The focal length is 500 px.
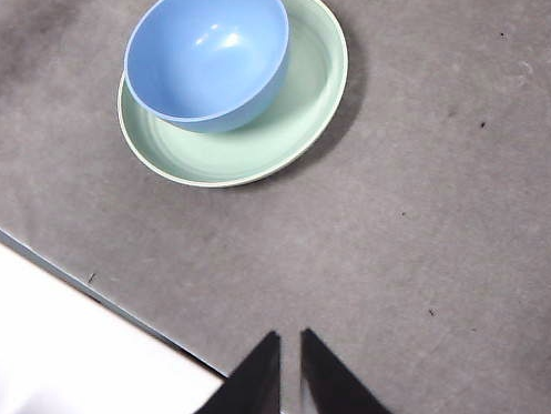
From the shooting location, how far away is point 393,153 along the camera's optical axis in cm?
38.5

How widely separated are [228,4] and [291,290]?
24.3cm

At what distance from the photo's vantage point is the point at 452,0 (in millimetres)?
424

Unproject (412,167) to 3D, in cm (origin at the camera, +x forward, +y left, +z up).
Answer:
(37.7, -10.4, 3.0)

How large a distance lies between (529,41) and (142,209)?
0.338 m

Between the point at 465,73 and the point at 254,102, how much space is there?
0.552 feet

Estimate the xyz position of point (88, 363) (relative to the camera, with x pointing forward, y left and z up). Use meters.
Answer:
(0.383, 0.143, -0.120)

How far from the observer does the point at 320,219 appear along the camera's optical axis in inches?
14.97

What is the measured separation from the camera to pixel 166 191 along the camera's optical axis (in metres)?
0.424

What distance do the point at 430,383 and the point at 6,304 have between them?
0.341 meters

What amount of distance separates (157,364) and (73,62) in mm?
312

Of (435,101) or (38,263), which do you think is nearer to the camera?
(435,101)

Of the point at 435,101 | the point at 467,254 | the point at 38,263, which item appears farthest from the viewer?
the point at 38,263

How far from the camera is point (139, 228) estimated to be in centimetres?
41.8

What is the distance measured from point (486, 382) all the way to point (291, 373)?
0.416 ft

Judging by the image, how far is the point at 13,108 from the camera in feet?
1.648

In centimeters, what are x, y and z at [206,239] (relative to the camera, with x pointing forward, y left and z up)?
(39.8, 5.5, -2.6)

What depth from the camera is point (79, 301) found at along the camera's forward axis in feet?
1.328

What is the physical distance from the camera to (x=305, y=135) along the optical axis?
1.315ft

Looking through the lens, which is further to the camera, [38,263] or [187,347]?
[38,263]

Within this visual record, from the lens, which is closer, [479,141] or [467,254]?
[467,254]

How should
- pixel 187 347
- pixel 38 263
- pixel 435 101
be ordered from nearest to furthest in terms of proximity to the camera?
pixel 187 347
pixel 435 101
pixel 38 263

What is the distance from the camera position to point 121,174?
1.451 feet
